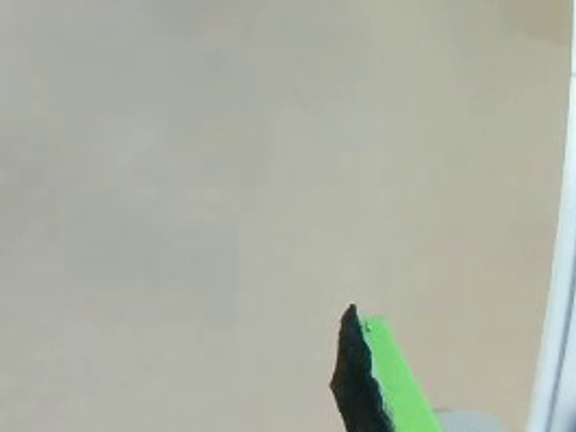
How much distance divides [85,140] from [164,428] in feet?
0.413

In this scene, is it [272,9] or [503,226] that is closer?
[272,9]

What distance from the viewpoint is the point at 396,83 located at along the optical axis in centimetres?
34.3

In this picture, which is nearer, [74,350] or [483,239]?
[74,350]

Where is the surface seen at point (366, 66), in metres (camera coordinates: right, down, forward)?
(0.035, -0.065, 0.340)

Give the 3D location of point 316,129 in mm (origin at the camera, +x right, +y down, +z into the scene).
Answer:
(12, -37, 335)

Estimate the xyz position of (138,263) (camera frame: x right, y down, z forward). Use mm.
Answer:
(-61, 20, 319)

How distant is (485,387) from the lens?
355mm

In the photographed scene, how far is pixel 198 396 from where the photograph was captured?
326 mm

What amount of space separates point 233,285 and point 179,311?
0.025 meters

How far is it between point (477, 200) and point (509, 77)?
60mm

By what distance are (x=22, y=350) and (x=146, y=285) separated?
0.192 feet

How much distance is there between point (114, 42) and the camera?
0.316 metres

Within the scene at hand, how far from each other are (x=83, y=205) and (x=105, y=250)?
0.021 meters

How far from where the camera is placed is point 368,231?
0.341 m

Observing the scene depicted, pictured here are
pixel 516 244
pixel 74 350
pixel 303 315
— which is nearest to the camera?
pixel 74 350

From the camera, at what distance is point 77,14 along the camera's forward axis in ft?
1.024

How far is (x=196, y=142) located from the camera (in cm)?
32.4

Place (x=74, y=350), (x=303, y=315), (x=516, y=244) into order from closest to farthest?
1. (x=74, y=350)
2. (x=303, y=315)
3. (x=516, y=244)

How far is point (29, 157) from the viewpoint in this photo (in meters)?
0.309

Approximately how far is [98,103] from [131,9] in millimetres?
42

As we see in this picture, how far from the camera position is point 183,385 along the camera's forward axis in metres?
0.324

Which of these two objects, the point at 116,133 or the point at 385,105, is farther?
the point at 385,105
